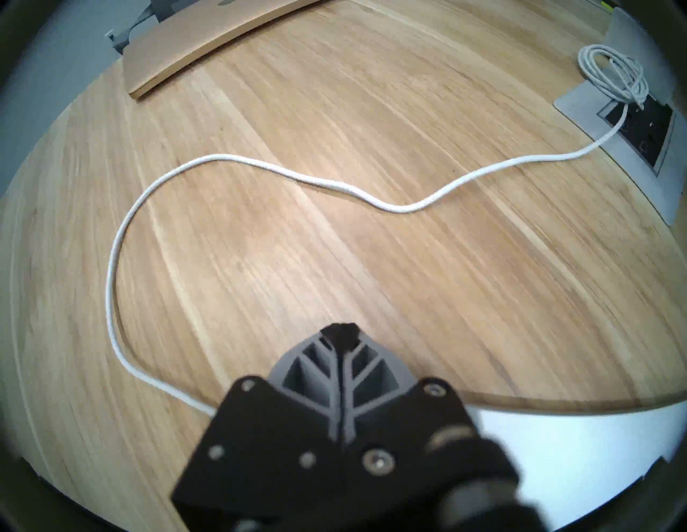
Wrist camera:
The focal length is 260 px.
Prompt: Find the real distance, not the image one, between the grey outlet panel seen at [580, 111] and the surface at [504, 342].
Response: 18.0 cm

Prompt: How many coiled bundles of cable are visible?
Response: There is one coiled bundle of cable.

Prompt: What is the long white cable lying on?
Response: A wooden tabletop

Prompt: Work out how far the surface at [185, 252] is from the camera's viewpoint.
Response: 14.7 cm

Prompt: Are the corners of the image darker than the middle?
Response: Yes, the corners are dark while the middle is brightly lit.

